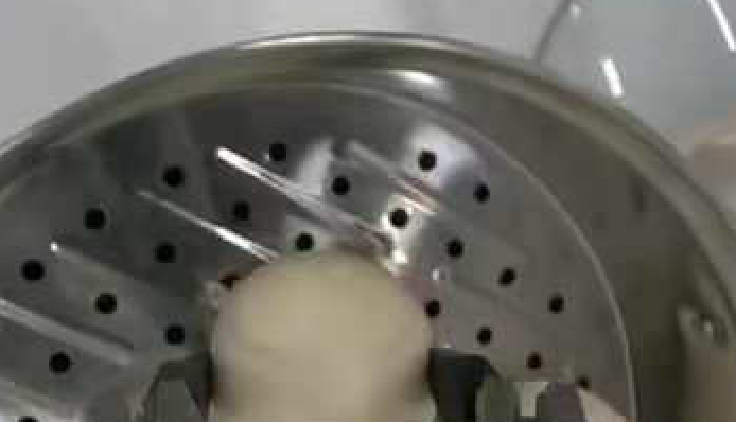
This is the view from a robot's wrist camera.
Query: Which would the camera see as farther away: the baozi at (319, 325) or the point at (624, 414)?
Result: the point at (624, 414)
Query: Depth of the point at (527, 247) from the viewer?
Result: ~268 millimetres
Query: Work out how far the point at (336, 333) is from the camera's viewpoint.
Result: ~230 millimetres
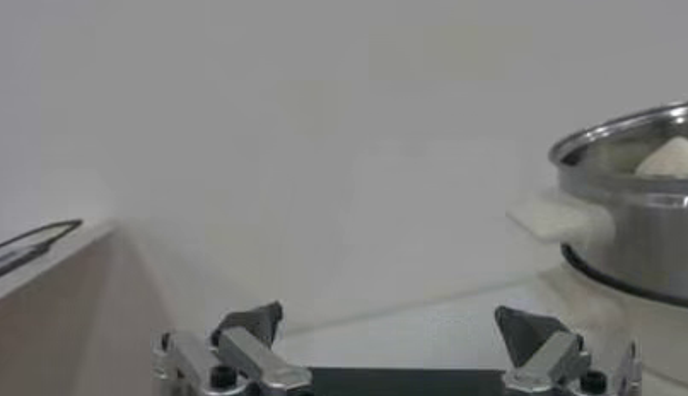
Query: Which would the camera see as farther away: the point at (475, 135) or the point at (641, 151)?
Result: the point at (475, 135)
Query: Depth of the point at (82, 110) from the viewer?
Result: ~724 millimetres
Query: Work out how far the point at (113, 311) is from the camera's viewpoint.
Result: ~776 millimetres
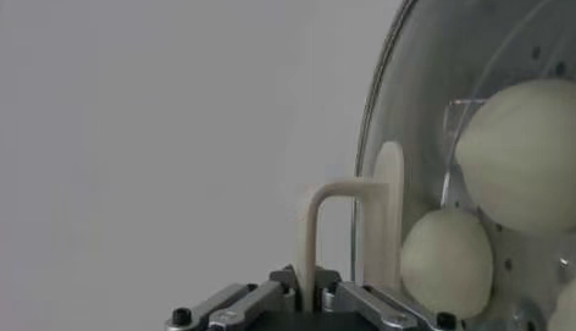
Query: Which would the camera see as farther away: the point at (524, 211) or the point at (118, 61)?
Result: the point at (118, 61)
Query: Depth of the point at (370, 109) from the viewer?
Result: ~273 millimetres
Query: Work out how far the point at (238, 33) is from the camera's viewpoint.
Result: ~513 millimetres
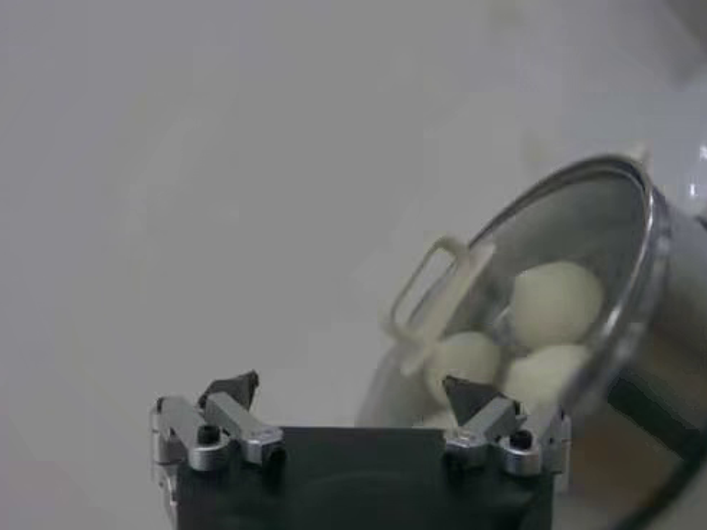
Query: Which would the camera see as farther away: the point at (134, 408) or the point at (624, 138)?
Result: the point at (624, 138)
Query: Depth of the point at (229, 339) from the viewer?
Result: ~647 millimetres
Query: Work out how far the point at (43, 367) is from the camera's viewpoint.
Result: ~601 millimetres
